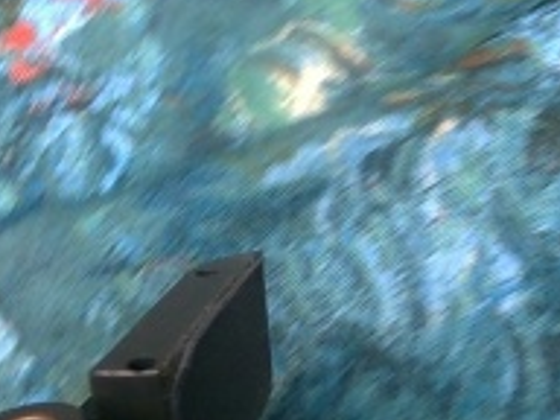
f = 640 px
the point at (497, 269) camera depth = 11.2 centimetres
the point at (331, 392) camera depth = 10.9 centimetres
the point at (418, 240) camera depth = 11.9 centimetres
